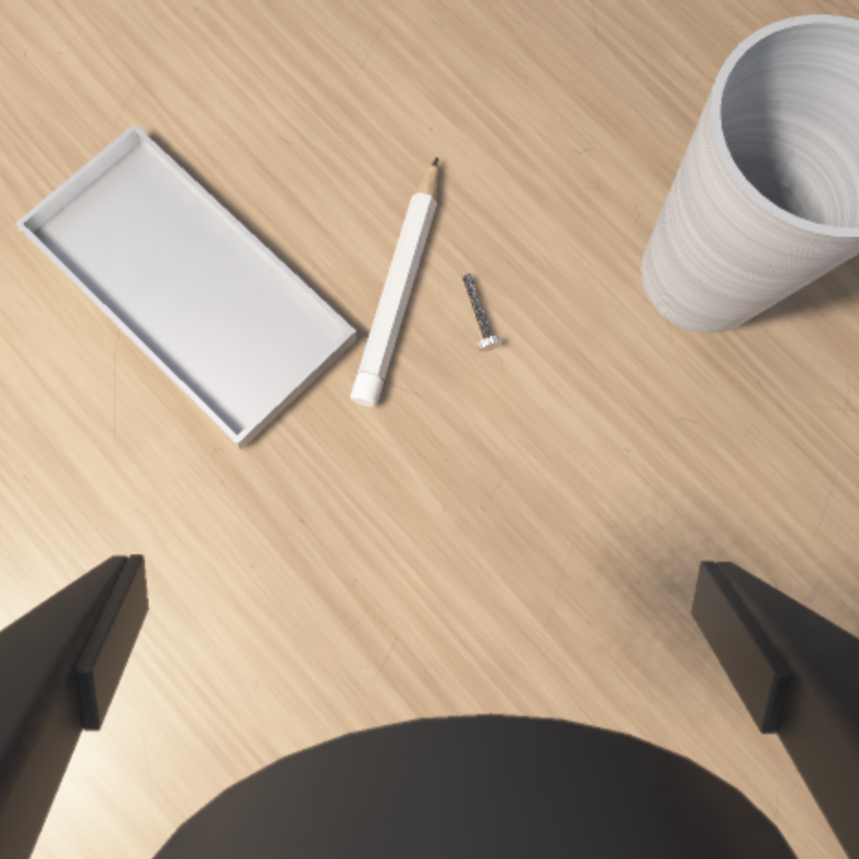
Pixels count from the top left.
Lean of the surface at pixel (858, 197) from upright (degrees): 6
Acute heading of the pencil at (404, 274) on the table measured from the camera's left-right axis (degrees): 75
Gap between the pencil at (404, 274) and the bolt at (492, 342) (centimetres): 1.9
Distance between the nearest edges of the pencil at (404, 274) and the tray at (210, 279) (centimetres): 0.5
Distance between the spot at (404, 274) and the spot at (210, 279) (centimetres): 8.1
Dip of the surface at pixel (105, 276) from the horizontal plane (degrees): 0
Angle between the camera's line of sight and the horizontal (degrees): 75
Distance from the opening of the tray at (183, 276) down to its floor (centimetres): 0.9
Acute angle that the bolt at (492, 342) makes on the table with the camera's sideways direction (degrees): 73
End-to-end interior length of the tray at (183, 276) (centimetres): 12.7
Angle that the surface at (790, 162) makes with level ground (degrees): 84
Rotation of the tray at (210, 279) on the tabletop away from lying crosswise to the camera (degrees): 44
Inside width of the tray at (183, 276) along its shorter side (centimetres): 6.0
